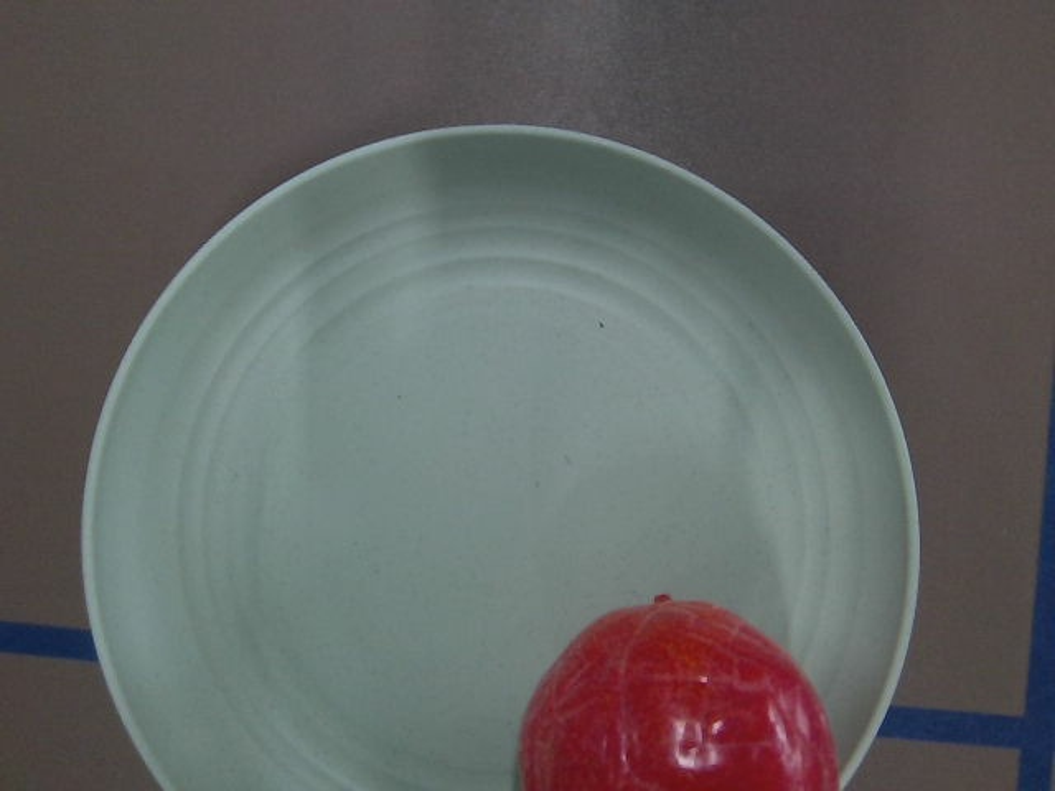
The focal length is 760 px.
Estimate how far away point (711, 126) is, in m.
0.24
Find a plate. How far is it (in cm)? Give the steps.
Position in the image: (497, 386)
Opposite edges: (91, 458), (907, 458)
Size in pixels = 907 - 91 = 816 px
Physical size: about 22.6 cm
Distance from the camera = focal length * physical size / size in pixels = 760 * 22.6 / 816 = 21.0 cm
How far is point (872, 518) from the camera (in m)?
0.22
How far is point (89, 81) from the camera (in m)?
0.24
